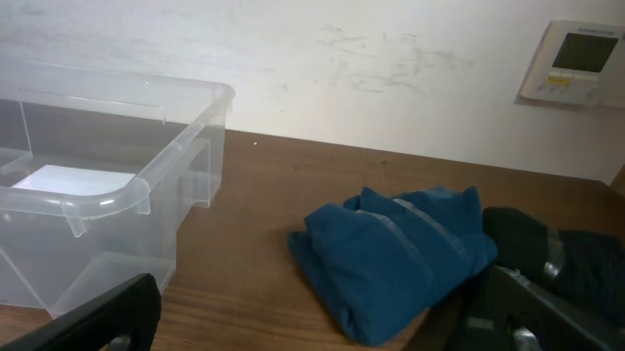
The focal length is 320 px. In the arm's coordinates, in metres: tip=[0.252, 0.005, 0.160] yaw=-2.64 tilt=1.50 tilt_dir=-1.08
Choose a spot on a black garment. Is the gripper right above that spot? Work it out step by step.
Black garment: at (589, 281)
Going straight down, the gripper lands: below the image
Offset right in the image ~ 0.306 m
Offset up in the image ~ 0.164 m
Image right, in the arm's axes = (cos(yaw), sin(yaw)) = (cos(-2.64), sin(-2.64)) = (-0.877, -0.481)
Image up, in the arm's axes = (-sin(yaw), cos(yaw)) = (0.481, -0.877)
Move = offset right * image right + offset up * image up = 0.306 * (-0.877, -0.481) + 0.164 * (0.481, -0.877) = (-0.189, -0.291) m
Goal = tip + move = (0.252, 0.005) + (-0.189, -0.291) = (0.063, -0.286) m
Length of the move = sqrt((-0.189)**2 + (-0.291)**2) = 0.347 m
Lined up (within 0.02 m)? 0.347 >= 0.02, so no
